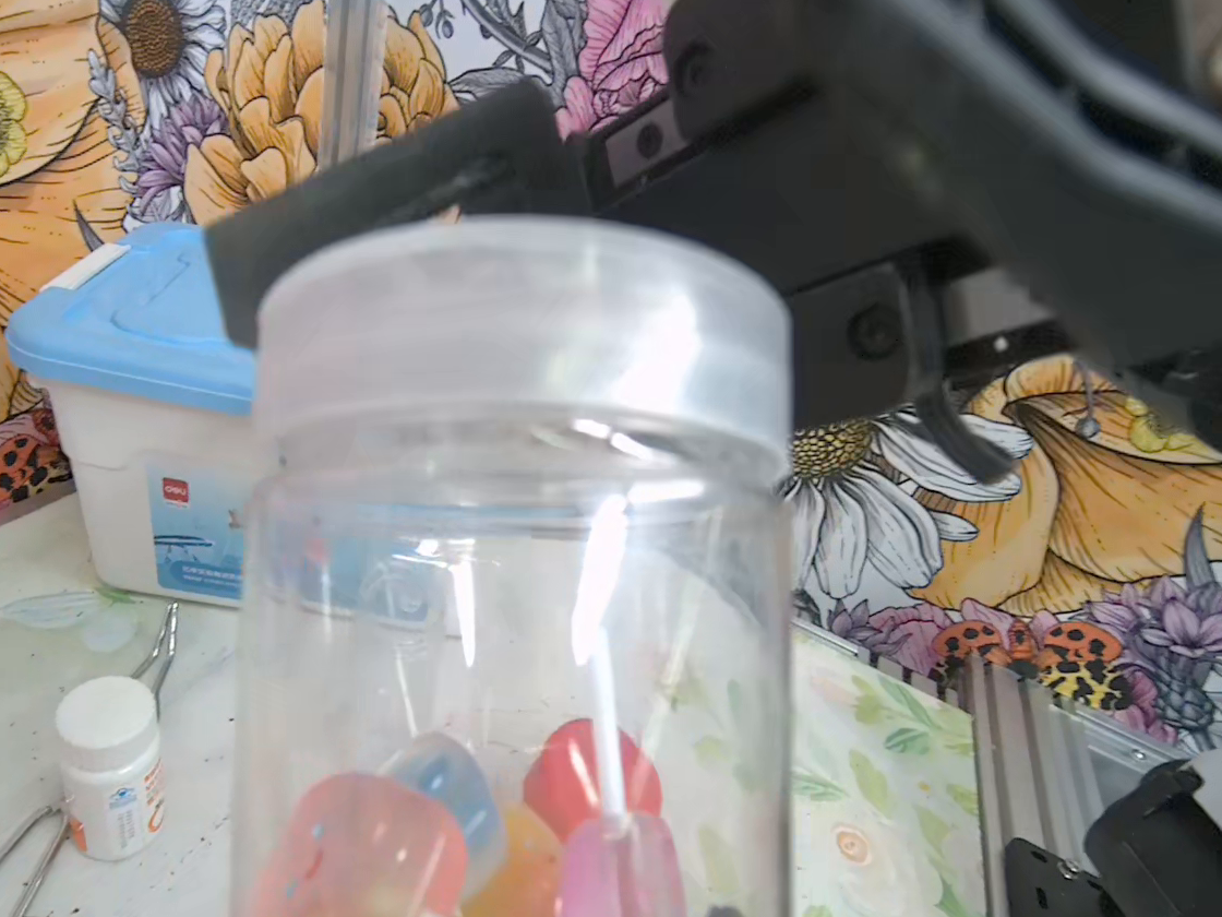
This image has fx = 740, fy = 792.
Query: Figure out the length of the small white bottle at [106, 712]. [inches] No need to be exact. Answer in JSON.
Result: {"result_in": 3}
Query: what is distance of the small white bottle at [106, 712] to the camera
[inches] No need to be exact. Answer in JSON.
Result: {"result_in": 14}
